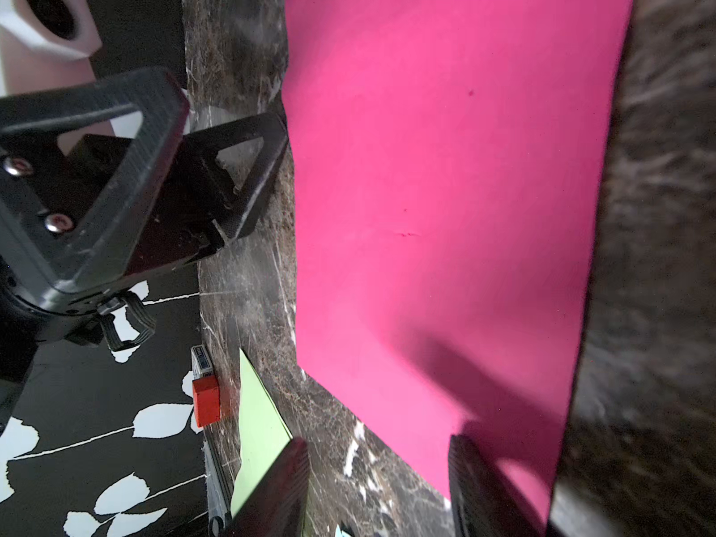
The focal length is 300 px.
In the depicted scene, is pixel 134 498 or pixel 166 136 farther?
pixel 134 498

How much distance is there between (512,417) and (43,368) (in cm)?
62.6

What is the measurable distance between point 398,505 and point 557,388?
0.090 metres

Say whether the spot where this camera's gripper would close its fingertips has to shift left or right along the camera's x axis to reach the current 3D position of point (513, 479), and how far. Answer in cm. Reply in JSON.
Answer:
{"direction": "right", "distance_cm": 3.7}

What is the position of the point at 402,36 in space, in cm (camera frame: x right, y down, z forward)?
(1.4, -6.8, 9.5)

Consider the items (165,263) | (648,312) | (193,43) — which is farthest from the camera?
(193,43)

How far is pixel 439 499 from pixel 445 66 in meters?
0.130

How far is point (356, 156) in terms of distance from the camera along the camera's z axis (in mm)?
120

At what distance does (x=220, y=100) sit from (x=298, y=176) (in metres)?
0.182

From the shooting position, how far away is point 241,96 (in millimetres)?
238

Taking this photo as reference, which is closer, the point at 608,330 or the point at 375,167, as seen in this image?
the point at 608,330

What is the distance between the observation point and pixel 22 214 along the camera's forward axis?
0.106 m

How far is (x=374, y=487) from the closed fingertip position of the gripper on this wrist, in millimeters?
58

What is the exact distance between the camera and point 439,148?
0.088 m

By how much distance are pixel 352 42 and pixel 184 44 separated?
44.3cm

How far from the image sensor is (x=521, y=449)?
0.077 meters

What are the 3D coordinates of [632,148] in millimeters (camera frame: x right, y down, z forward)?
(52, -21, 55)

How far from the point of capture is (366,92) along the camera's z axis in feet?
0.364

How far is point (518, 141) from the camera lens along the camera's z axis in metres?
0.071

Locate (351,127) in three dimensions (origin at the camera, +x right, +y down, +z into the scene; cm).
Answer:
(-0.2, -5.2, 12.1)

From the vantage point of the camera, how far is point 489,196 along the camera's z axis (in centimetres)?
7.7

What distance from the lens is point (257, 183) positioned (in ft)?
0.578

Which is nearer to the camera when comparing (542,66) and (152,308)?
(542,66)

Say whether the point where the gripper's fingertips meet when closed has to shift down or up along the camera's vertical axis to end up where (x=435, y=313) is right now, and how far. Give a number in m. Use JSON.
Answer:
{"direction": "up", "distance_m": 0.039}

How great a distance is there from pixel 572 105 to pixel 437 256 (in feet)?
0.154

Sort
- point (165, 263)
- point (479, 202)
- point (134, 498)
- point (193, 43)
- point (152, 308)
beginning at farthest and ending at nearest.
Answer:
point (134, 498) > point (152, 308) > point (193, 43) > point (165, 263) > point (479, 202)

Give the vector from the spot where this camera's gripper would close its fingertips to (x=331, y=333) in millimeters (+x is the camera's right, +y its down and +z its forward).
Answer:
(-19, -22, 59)
